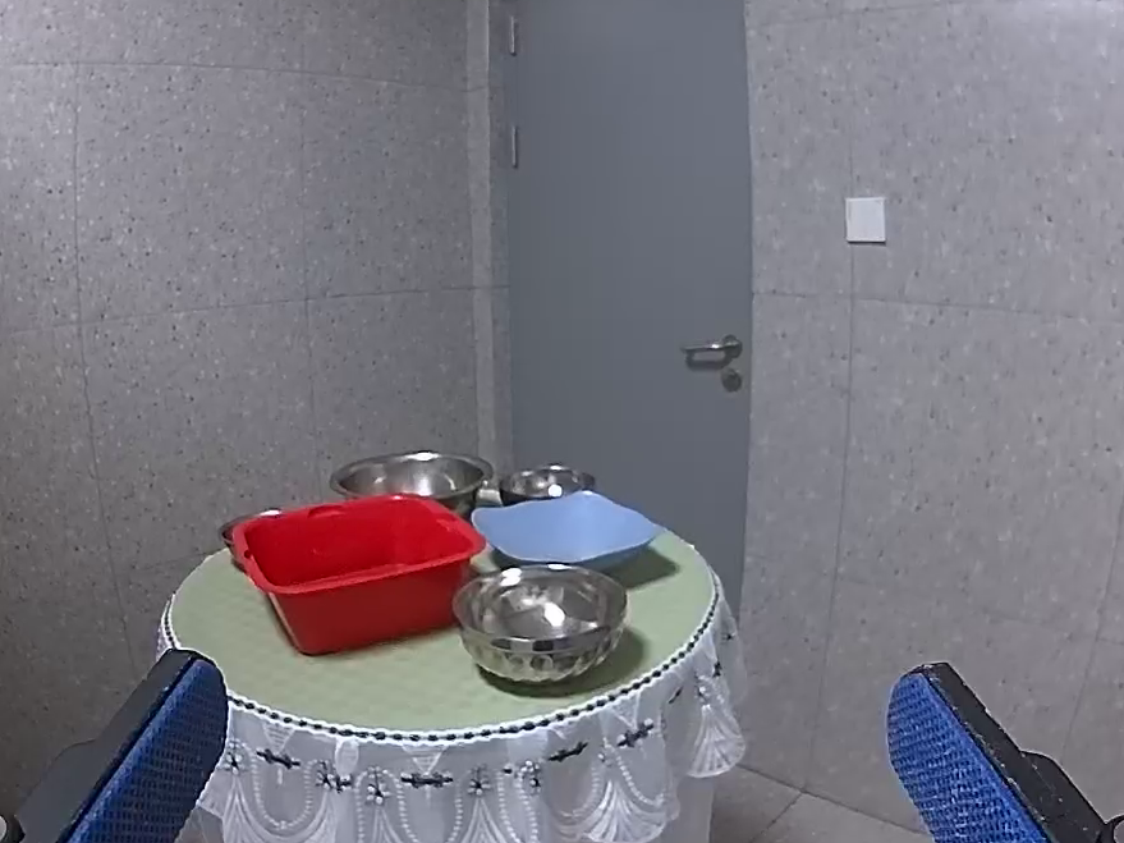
Query: Could you estimate how far the blue plate at pixel (590,531) is from the camera? (Unit: centimetres)
Result: 89.8
Query: Do you know how wide the small steel bowl at pixel (540,623) is? (Unit: centimetres)
Result: 14.2
Query: What's the depth of the red tray at pixel (384,582) in this frame? (Unit: centimetres)
Result: 73.7
Query: The small steel bowl at pixel (540,623) is how far from the camera? (Unit: centimetres)
Result: 67.5
